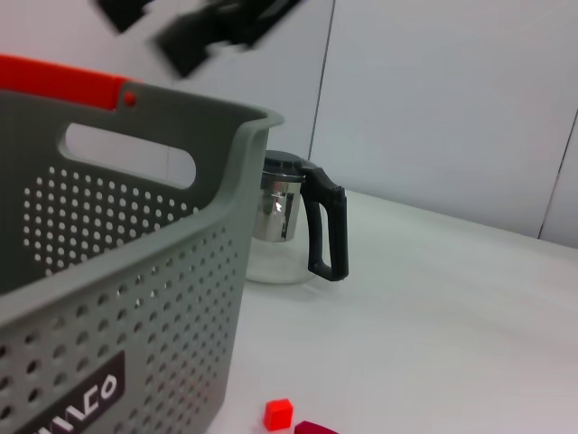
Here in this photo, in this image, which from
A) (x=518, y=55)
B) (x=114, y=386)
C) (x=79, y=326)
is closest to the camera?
(x=79, y=326)

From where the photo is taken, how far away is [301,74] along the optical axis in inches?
36.21

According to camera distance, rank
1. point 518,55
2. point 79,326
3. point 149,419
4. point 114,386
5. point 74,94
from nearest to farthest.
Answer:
point 79,326, point 114,386, point 149,419, point 74,94, point 518,55

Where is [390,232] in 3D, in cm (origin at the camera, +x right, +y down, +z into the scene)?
(15.1, 1.7, 77.3)

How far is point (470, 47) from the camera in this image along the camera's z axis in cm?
83.2

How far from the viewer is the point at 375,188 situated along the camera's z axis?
3.121ft

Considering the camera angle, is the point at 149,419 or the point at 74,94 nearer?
the point at 149,419

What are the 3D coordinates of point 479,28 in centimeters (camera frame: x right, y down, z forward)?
(28.9, -28.4, 82.0)

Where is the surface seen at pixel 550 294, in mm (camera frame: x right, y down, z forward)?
(310, 85, 644)

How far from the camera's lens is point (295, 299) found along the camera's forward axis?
1.758 feet

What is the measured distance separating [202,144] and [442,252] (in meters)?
0.46

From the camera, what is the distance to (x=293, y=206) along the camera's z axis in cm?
54.5

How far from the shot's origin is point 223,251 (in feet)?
0.93

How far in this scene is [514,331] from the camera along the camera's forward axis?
53.9cm

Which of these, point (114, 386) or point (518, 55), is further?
point (518, 55)

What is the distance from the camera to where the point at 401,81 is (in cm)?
88.4

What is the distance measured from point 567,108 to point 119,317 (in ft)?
2.59

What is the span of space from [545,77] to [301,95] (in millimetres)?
373

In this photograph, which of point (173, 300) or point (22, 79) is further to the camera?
point (22, 79)

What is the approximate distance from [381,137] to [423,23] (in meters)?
0.18

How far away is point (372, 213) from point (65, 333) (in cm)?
70.0

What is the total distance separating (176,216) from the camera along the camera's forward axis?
0.38 metres

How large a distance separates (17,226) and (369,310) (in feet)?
1.05
